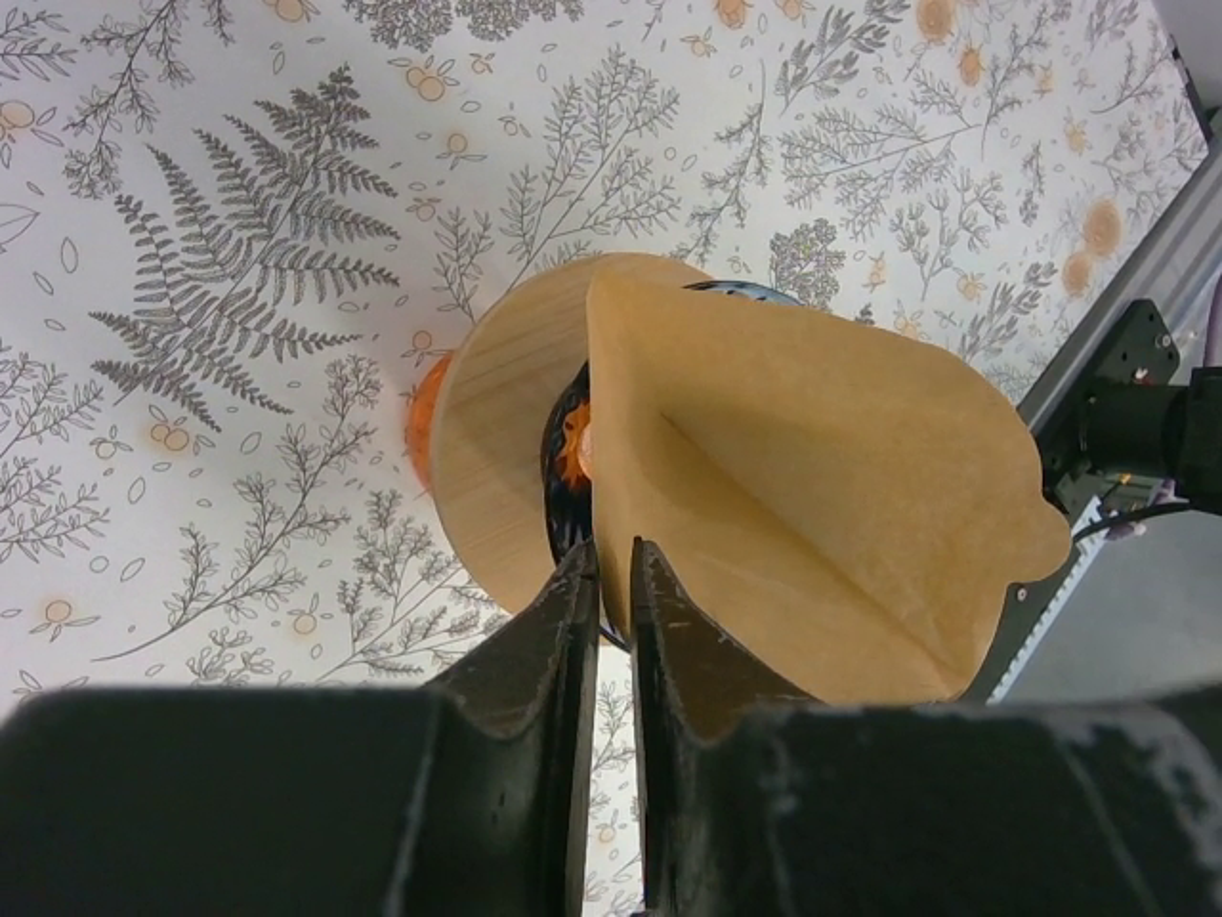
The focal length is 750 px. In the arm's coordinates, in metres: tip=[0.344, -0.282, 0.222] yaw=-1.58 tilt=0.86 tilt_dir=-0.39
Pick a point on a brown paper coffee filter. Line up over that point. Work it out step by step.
Brown paper coffee filter: pixel (833, 482)
Going straight down, the gripper lands at: (516, 509)
Offset right in the image ≈ 0.065 m
Offset up in the image ≈ 0.011 m
Image right, in the arm's axes = (cos(yaw), sin(yaw)) = (cos(-1.58), sin(-1.58)) = (-0.009, -1.000)
Image up, in the arm's axes = (-sin(yaw), cos(yaw)) = (1.000, -0.009)
Move = offset right · image right + offset up · image up = 0.065 · (-0.009, -1.000) + 0.011 · (1.000, -0.009) = (0.010, -0.065) m
Goal = tip + move = (0.344, -0.282) + (0.010, -0.065) = (0.354, -0.347) m
Length of the move = √(0.010² + (-0.065)²) = 0.066 m
Already lined up (within 0.02 m)? 0.066 ≥ 0.02, so no
